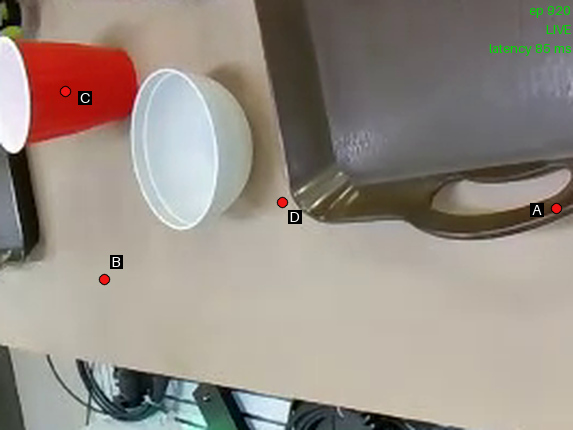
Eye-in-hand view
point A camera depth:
33 cm
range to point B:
77 cm
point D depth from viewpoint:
53 cm
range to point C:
61 cm
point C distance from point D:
21 cm
